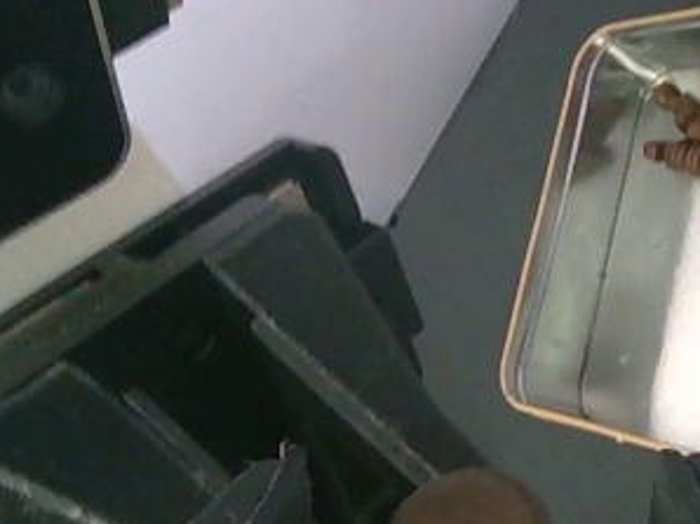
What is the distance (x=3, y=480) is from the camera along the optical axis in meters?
0.127

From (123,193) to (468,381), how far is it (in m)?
0.380

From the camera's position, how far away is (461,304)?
54.8 cm

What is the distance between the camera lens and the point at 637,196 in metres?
0.445

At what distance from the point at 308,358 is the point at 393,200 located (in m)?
0.580

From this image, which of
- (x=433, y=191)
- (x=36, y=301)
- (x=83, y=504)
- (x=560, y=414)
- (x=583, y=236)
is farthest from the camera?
(x=433, y=191)

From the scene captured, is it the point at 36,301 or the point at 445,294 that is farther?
the point at 445,294

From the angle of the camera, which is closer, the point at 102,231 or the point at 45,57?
the point at 45,57

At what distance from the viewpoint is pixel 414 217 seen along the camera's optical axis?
0.615 m

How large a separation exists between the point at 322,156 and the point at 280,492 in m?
0.106

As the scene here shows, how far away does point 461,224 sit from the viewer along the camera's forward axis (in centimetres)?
56.9

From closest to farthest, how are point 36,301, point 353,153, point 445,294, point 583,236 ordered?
point 36,301 → point 583,236 → point 445,294 → point 353,153

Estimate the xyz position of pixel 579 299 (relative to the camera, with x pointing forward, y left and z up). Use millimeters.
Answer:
(445, -113, -18)

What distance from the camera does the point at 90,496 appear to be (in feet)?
0.406

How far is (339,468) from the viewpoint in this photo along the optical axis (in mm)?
127

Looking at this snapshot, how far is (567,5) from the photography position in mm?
537

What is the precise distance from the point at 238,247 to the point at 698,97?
1.124ft

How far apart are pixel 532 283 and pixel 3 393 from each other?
0.317 metres

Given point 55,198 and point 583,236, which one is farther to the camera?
point 583,236

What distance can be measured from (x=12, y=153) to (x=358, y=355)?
0.056 meters

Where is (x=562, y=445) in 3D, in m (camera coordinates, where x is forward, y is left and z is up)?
(0.452, -0.105, -0.090)

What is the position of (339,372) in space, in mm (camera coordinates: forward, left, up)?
(130, 1, -15)

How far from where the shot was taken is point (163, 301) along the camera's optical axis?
14.3 cm
